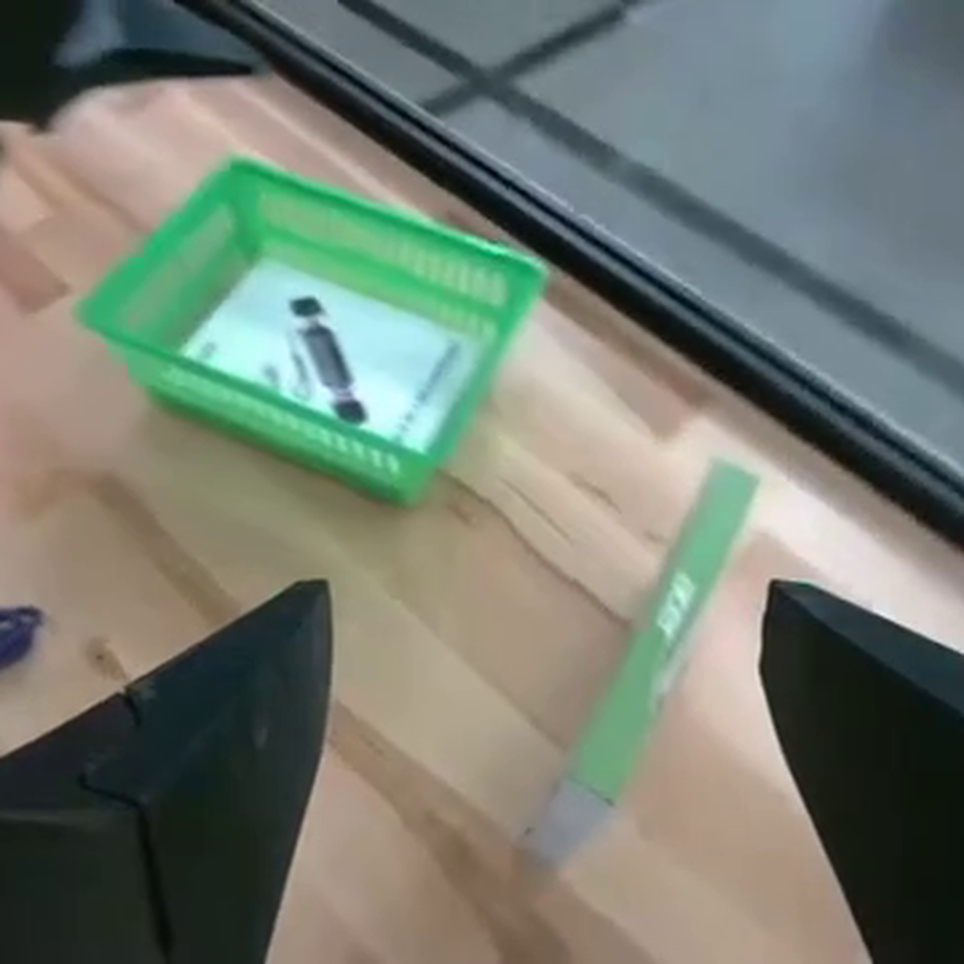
### From where the fingers are now, what move reaches the green basket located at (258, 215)? Give all three directions. Reply in plain English.
To get to the green basket: 112 mm to the left, 27 mm up and 314 mm forward.

